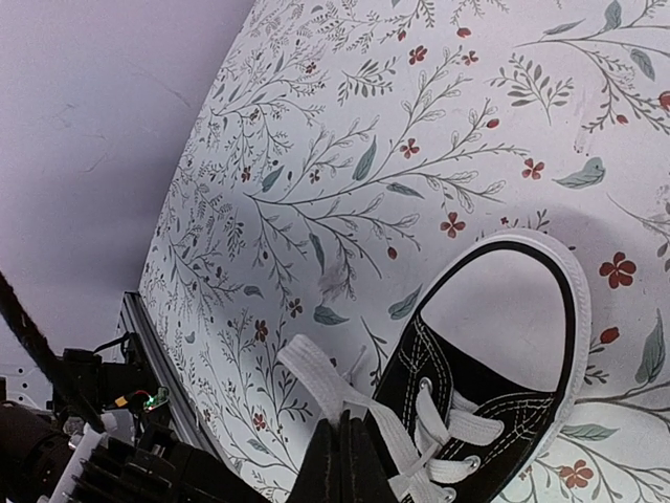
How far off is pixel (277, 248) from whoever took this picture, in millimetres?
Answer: 293
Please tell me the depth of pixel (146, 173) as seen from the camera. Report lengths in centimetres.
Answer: 56.0
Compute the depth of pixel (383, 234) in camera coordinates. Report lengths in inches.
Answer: 8.8
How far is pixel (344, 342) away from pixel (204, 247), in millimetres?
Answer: 233
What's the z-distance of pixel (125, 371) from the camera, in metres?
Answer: 0.416
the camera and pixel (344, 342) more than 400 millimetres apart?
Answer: No
